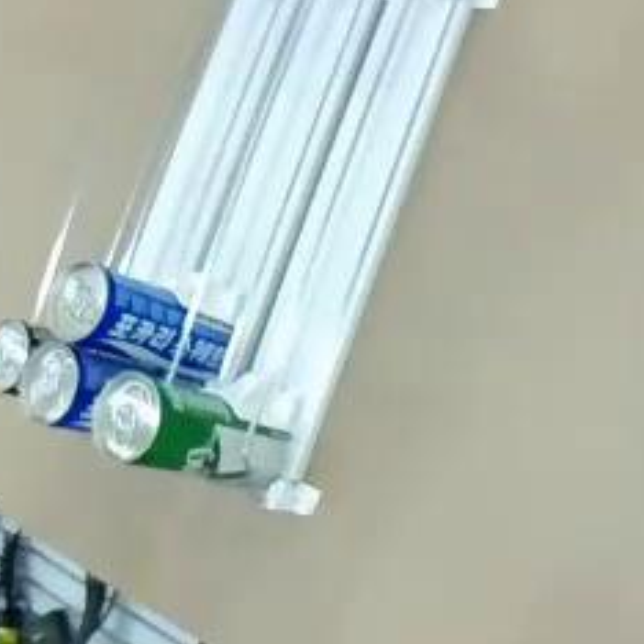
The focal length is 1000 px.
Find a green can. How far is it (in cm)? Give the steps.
Pixel: (149, 422)
Opposite edges: (181, 468), (202, 391)
Size in the image = √((202 − 181)² + (468 − 391)²) = 80 px
Real size ≈ 4.6 cm
Distance from the camera = focal length × real size ÷ size in the image = 1000 × 4.6 ÷ 80 = 57.5 cm
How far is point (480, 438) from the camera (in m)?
0.593
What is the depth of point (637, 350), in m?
0.549
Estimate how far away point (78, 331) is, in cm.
58.9
